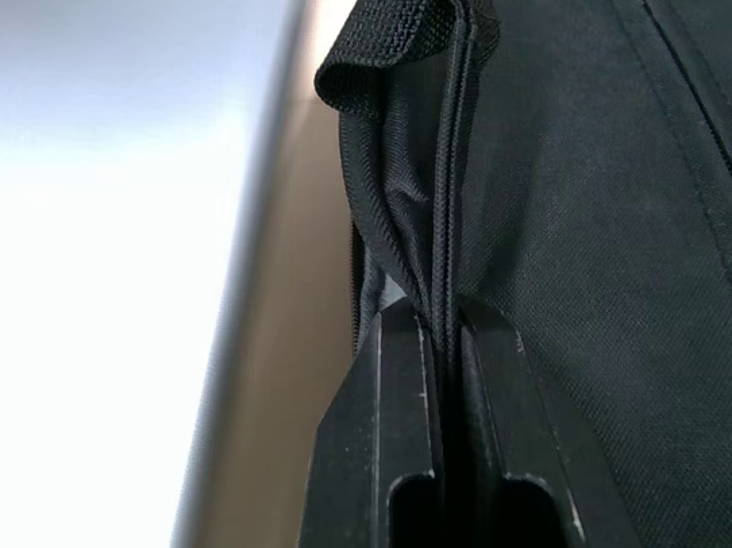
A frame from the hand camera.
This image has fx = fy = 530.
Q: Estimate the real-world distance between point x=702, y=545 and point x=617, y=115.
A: 10.0 cm
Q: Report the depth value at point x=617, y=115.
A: Roughly 13.4 cm.
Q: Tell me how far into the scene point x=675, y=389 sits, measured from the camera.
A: I'd estimate 9.3 cm.
